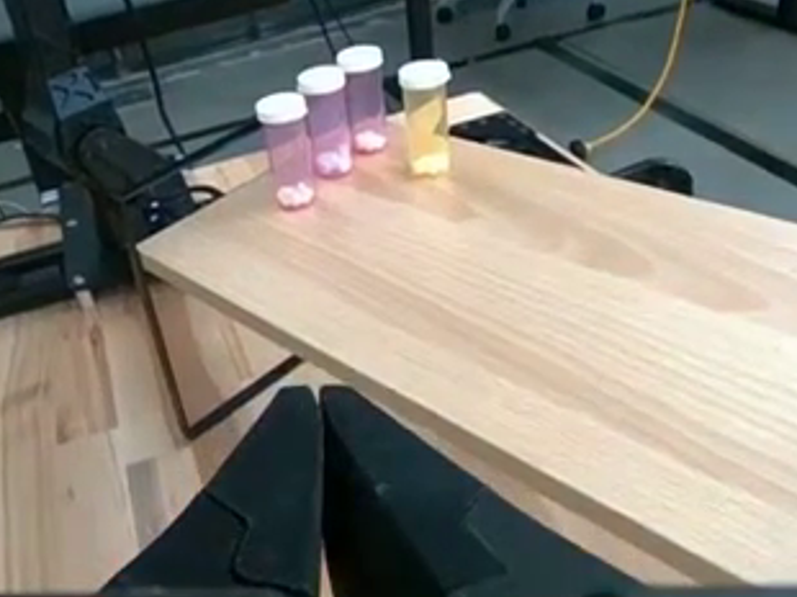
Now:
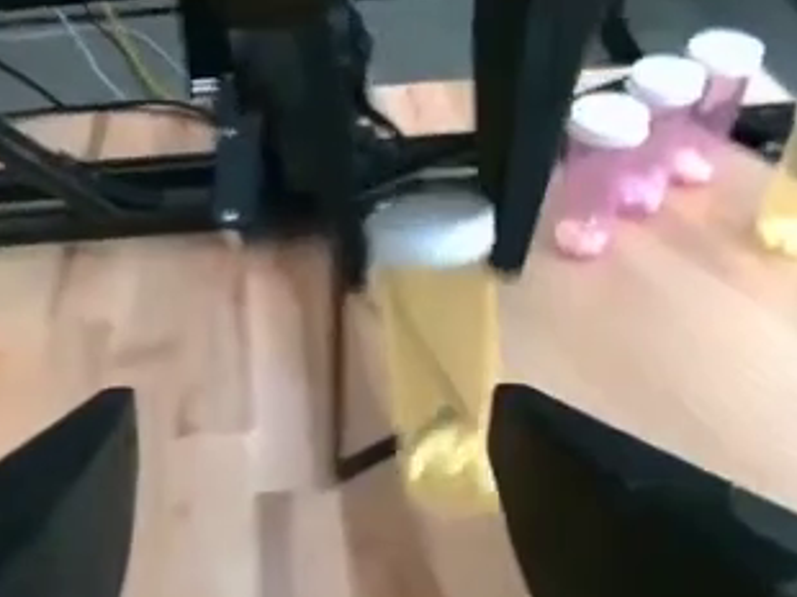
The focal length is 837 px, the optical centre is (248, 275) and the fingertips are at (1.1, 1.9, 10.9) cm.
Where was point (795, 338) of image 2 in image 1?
[438, 219]
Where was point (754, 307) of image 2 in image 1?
[412, 210]
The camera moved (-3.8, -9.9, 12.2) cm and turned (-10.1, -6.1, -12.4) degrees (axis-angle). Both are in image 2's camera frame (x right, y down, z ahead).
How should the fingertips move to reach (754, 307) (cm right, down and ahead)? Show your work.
Match in image 1: (412, 210)
Lens distortion: small
With the camera's turn undone = (412, 210) rotated by (10.1, 6.1, 12.4) degrees = (539, 104)
Disparity in x = 539 - 754 = -215 px
Pixels from centre = 539 - 248 = 291 px
Depth = (focal length * move right - pixels from centre * move ahead) / disparity = (837 * (-3.8) - 291 * 12.2) / (-215) = (-3180.6 - 3550.2) / (-215) = -6730.8 / (-215) = 31.3 cm
Right of the camera ≈ 19.1 cm
Down from the camera ≈ 1.2 cm
From the fingertips = (right, down, depth) - fingertips = (19.1, 1.2, 31.3) - (1.1, 1.9, 10.9) = (18.0, -0.7, 20.4) cm
Between the fingers? no
